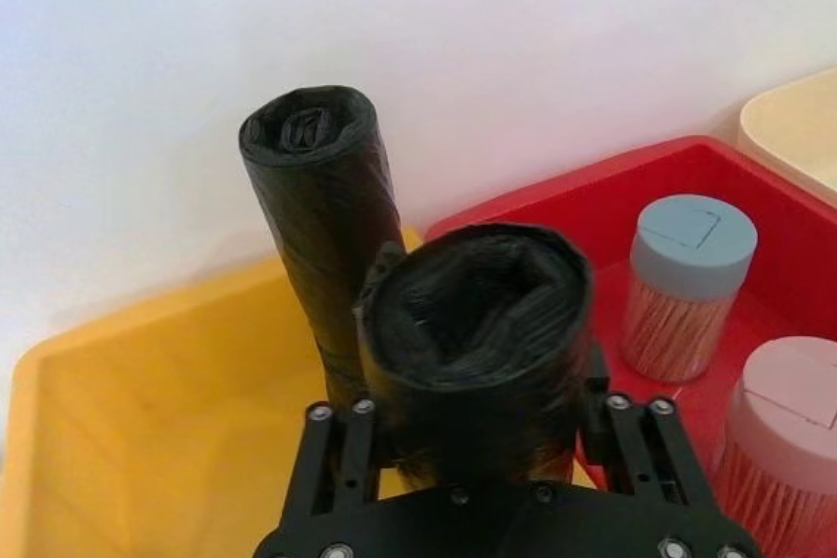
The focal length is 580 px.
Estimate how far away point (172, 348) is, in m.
0.27
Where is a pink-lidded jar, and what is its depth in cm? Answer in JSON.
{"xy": [820, 419], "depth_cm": 18.3}
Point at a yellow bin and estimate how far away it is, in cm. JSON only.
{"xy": [157, 414], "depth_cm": 28.5}
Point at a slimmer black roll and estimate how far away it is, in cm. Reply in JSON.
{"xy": [312, 147], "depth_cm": 17.3}
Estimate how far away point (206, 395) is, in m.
0.29
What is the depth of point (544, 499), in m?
0.12
